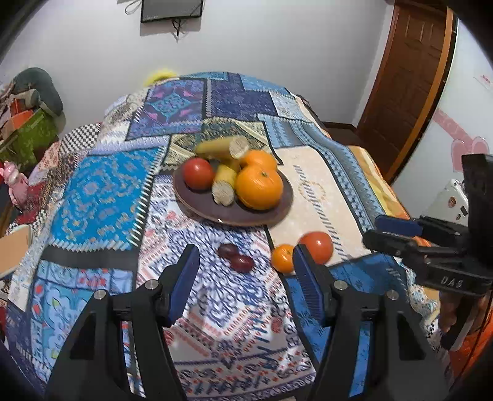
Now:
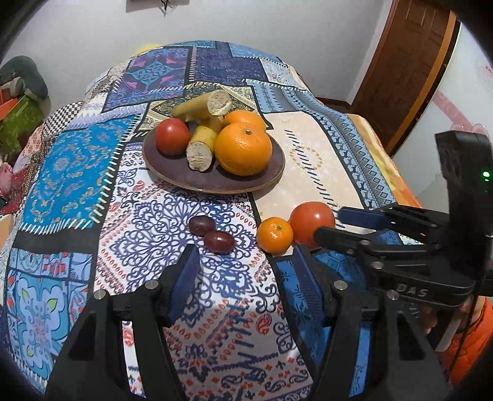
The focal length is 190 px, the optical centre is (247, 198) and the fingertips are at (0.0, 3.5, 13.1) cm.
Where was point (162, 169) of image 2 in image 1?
[191, 202]
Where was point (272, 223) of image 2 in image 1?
[283, 249]
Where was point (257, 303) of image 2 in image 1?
[271, 309]
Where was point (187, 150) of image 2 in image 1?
[212, 187]
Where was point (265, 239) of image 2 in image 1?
[277, 261]
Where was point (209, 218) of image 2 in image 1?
[234, 245]
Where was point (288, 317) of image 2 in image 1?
[295, 321]
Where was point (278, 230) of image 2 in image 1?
[288, 254]
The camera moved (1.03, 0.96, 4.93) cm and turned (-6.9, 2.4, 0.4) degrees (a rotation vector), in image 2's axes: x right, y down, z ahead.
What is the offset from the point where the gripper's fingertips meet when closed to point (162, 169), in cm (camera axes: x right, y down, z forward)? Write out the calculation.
Same point in image 1: (191, 202)
Lens distortion: too large to triangulate
Estimated depth ≈ 19.5 cm
Right of the camera ≈ -9.5 cm
Down from the camera ≈ -3.3 cm
Offset = (right, down, depth) - fingertips = (-9.5, -3.3, 19.5) - (0.0, 3.5, 13.1) = (-9.5, -6.8, 6.4) cm
Is that point where the fingertips would close? no
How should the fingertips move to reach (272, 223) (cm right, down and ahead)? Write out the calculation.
Same point in image 1: (283, 249)
Lens distortion: small
Corrected for the turn = (283, 249) rotated by (6.9, -2.4, -0.4) degrees = (274, 225)
Shift in x = 274 - 272 = 2 px, too small to triangulate
Estimated depth ≈ 17.0 cm
Right of the camera = (x - centre x) × depth / focal length = (272 - 247) × 17.0 / 190 = 2.2 cm
Down from the camera = (y - centre y) × depth / focal length = (223 - 198) × 17.0 / 190 = 2.2 cm
Offset = (right, down, depth) - fingertips = (2.2, 2.2, 17.0) - (0.0, 3.5, 13.1) = (2.2, -1.3, 3.9) cm
Is that point where the fingertips would close? no
